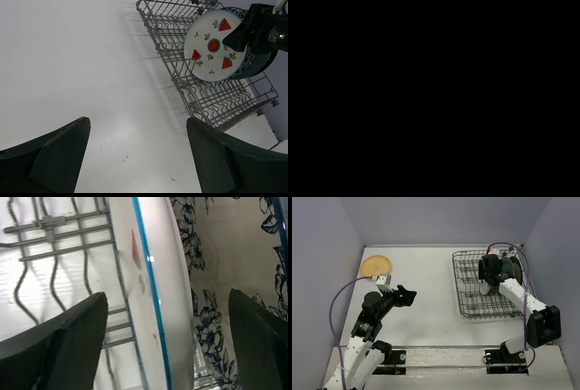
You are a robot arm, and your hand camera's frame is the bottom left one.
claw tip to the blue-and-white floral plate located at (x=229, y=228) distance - 7 cm
